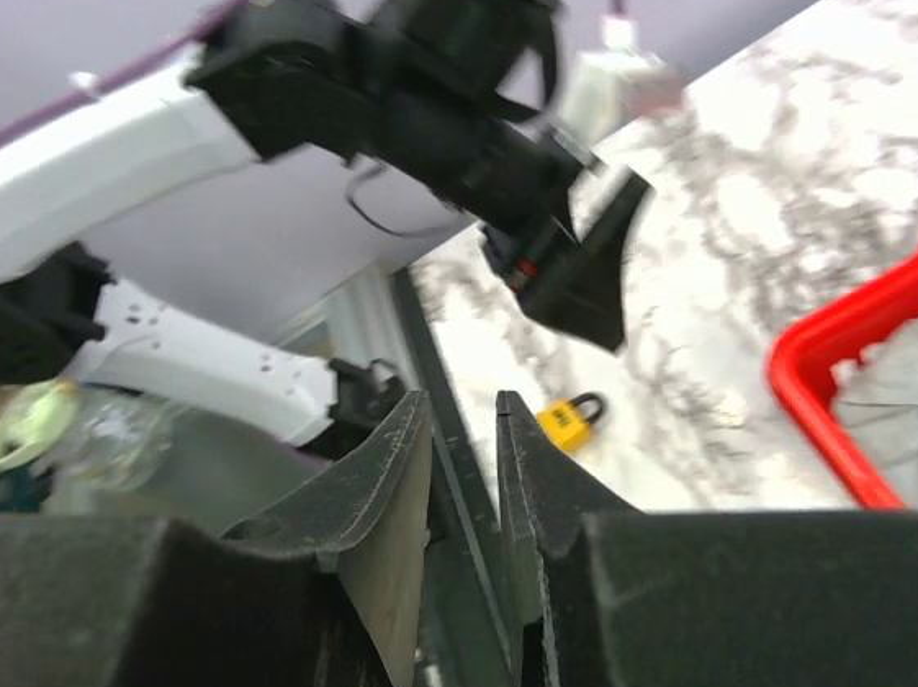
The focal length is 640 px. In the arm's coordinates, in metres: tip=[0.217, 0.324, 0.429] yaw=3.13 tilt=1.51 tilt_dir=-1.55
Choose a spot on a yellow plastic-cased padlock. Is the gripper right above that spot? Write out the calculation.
Yellow plastic-cased padlock: pixel (570, 421)
Going straight down, the gripper lands at: (725, 658)
Error right in the image ≈ -0.090 m
Error up in the image ≈ 0.195 m
Image right, in the arm's axes = (cos(yaw), sin(yaw)) = (cos(3.13), sin(3.13)) = (-1.000, 0.012)
Image up, in the arm's axes = (-sin(yaw), cos(yaw)) = (-0.012, -1.000)
Move = error right × image right + error up × image up = -0.090 × (-1.000, 0.012) + 0.195 × (-0.012, -1.000) = (0.088, -0.196) m
Goal = tip + move = (0.217, 0.324) + (0.088, -0.196) = (0.305, 0.128) m
Length of the move = √(0.088² + (-0.196)²) = 0.215 m
Lined up (within 0.02 m)? 0.215 ≥ 0.02, so no
